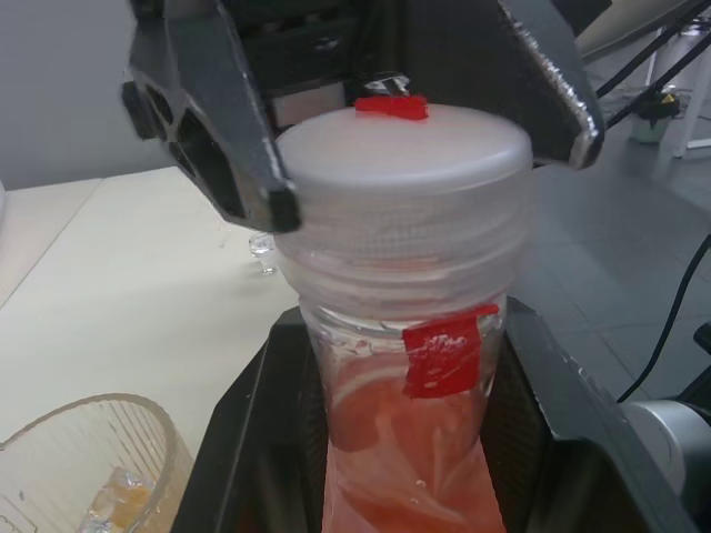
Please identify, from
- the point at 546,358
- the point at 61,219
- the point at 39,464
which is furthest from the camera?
the point at 61,219

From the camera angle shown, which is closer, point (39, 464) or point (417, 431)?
point (417, 431)

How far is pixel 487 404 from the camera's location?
69 mm

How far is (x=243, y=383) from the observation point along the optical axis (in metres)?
0.06

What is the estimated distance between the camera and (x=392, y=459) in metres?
0.07

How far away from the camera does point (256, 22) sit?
0.10 metres

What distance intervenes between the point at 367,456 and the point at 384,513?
13 mm

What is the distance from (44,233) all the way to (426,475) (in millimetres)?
558

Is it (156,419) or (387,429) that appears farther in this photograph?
(156,419)

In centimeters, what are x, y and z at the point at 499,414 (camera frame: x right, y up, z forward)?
(2.1, -2.3, 6.6)

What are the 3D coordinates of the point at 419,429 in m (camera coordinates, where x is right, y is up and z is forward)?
(0.009, -0.024, 0.064)

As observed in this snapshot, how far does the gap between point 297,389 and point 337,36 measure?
0.265ft

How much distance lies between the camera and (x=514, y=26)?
6.0 centimetres

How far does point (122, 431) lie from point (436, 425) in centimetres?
14.8

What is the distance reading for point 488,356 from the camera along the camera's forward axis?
0.202 ft

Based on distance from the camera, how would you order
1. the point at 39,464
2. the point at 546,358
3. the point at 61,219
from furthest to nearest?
1. the point at 61,219
2. the point at 39,464
3. the point at 546,358

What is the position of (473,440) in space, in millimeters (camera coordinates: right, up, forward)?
(18, -28, 69)

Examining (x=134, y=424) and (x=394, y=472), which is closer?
(x=394, y=472)

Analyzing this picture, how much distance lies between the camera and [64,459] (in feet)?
0.51

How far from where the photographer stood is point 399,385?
2.38 inches

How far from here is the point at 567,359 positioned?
0.205ft

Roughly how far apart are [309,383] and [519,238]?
35mm
